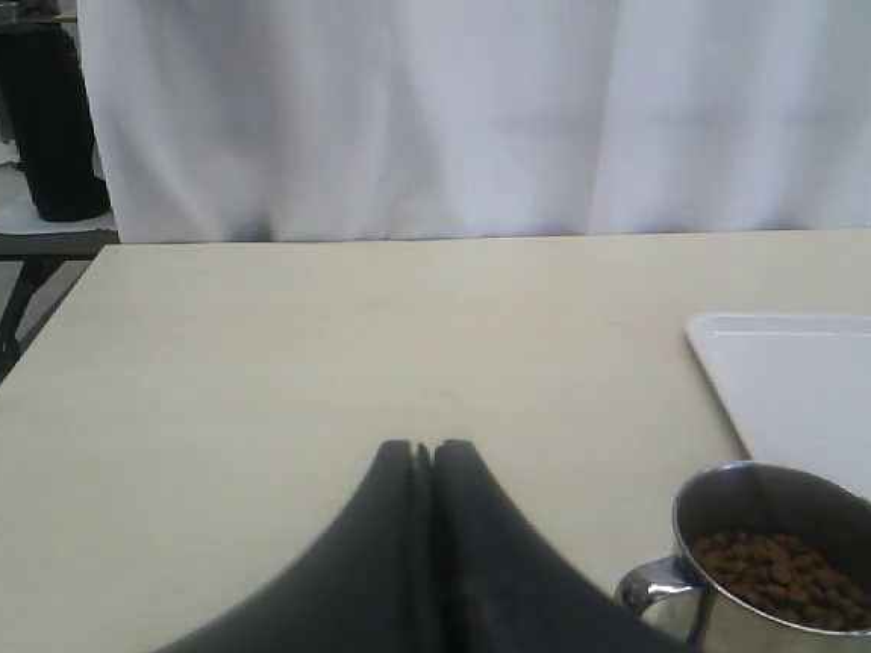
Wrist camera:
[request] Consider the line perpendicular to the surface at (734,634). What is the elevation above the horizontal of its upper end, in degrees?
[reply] 4
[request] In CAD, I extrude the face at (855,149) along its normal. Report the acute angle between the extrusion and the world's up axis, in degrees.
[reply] 88
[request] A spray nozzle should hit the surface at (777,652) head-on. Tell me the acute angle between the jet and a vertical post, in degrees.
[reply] 87
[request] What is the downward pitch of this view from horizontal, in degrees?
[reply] 31
